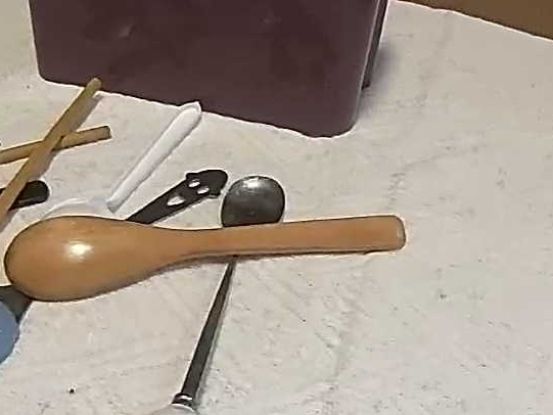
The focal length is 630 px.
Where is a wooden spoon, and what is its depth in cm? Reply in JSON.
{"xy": [59, 257], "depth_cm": 20.1}
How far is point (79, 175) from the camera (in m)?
0.259
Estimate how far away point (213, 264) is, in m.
0.226
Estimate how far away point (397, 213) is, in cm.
25.8
